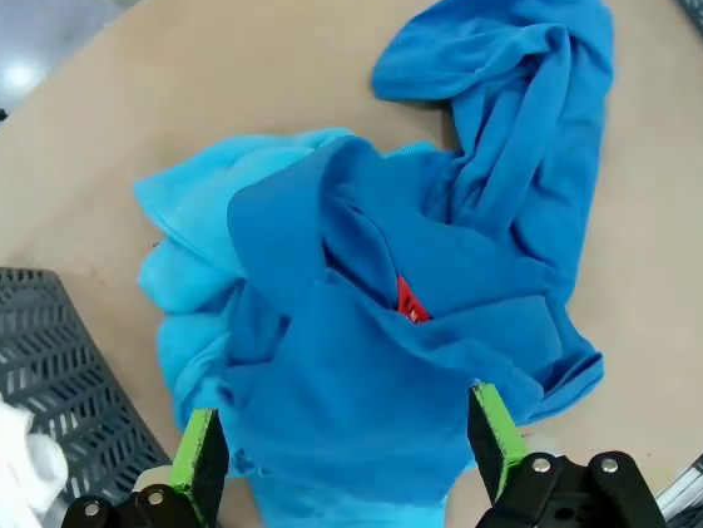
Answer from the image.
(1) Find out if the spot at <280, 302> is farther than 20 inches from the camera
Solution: no
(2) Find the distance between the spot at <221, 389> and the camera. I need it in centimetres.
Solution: I'd say 23.5 centimetres.
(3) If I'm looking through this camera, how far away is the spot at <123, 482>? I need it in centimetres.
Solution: That's 23.7 centimetres.
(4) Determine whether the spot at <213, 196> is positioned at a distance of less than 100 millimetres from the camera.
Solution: no
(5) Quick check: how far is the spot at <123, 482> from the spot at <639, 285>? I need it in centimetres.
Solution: It comes to 38.6 centimetres.
